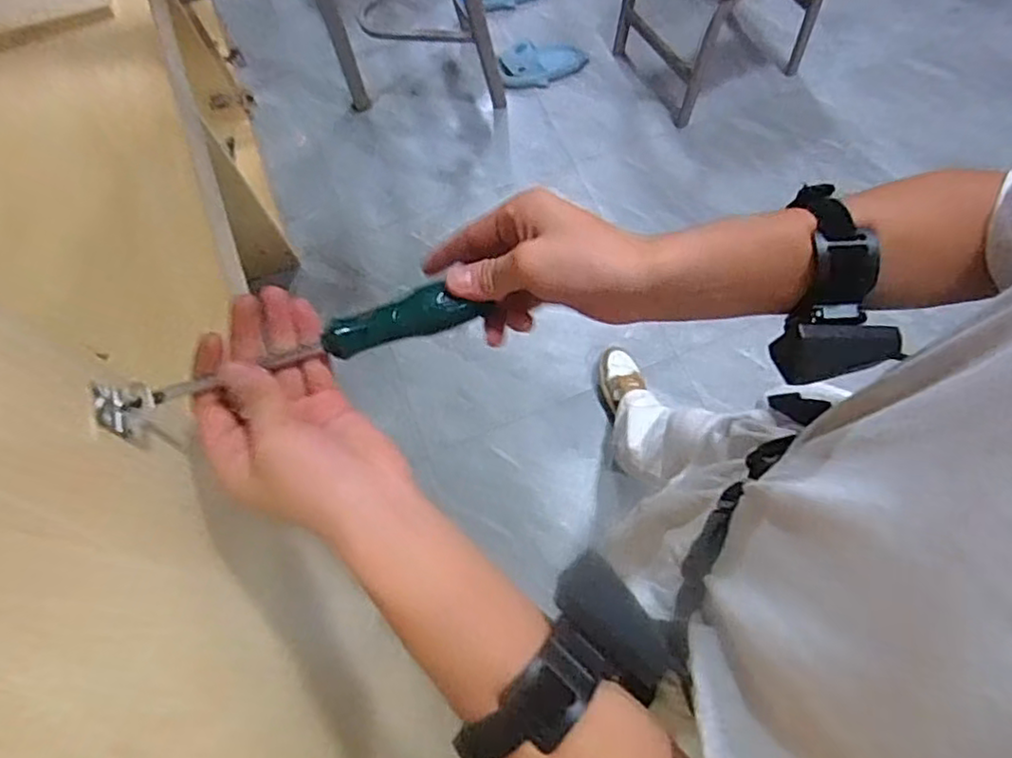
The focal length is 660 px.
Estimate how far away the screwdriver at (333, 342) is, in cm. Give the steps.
Edges: (152, 407), (450, 293)
True size across the line of sight: about 17.8 cm
Size in pixels = sqrt((450 - 152)^2 + (407 - 293)^2) = 319 px
Distance from the camera = focal length * true size / size in pixels = 660 * 17.8 / 319 = 36.8 cm
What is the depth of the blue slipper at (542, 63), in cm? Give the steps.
Edges: (499, 68), (588, 60)
True size across the line of sight: about 24.5 cm
Size in pixels = sqrt((588 - 499)^2 + (68 - 60)^2) = 89 px
Distance from the camera = focal length * true size / size in pixels = 660 * 24.5 / 89 = 181.7 cm
